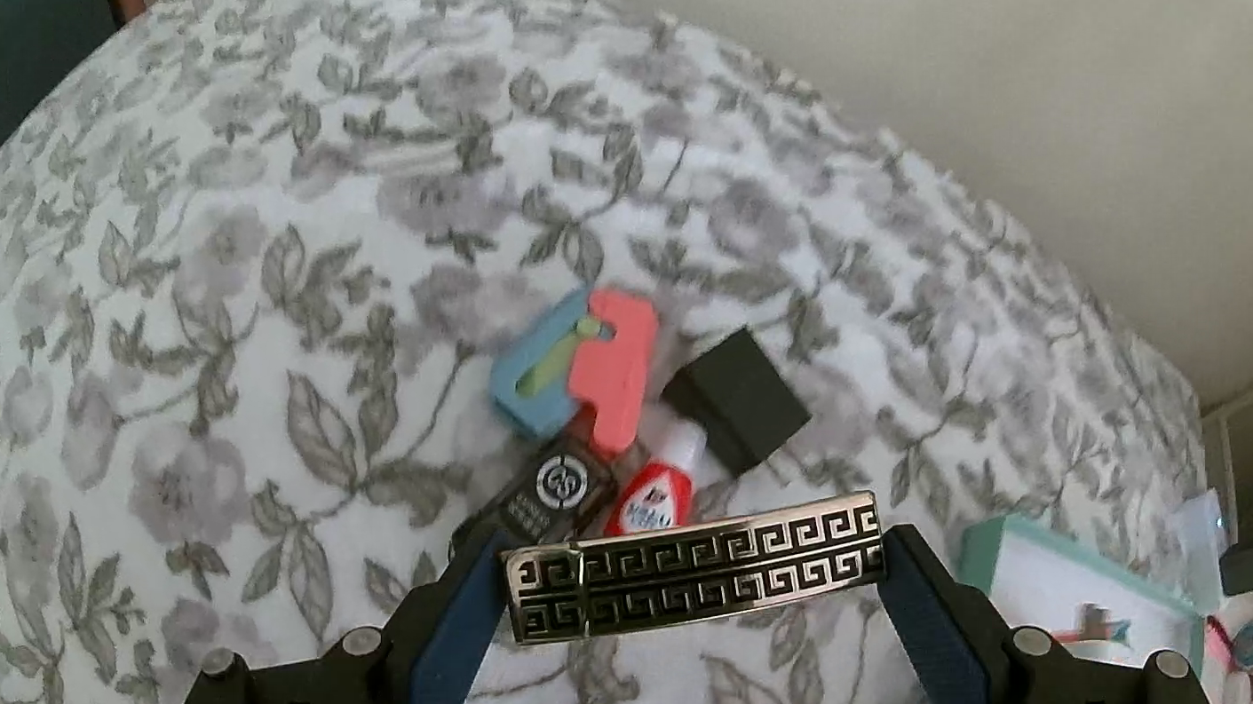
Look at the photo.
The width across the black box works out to 4.0 centimetres.
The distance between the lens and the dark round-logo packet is 17.9 centimetres.
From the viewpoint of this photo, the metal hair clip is 10.3 centimetres away.
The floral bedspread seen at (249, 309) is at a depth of 19.0 centimetres.
